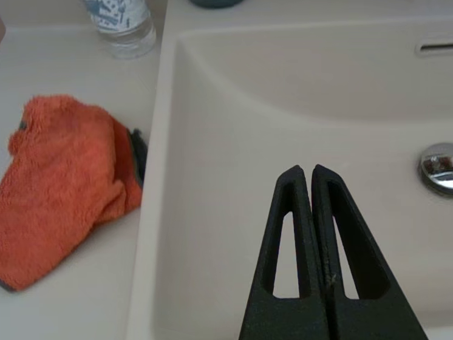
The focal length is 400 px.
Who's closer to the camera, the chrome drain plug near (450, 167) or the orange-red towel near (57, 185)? The orange-red towel
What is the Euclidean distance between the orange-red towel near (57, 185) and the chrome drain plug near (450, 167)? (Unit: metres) Roughly 0.388 metres
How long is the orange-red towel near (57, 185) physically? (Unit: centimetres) Roughly 16.1 centimetres
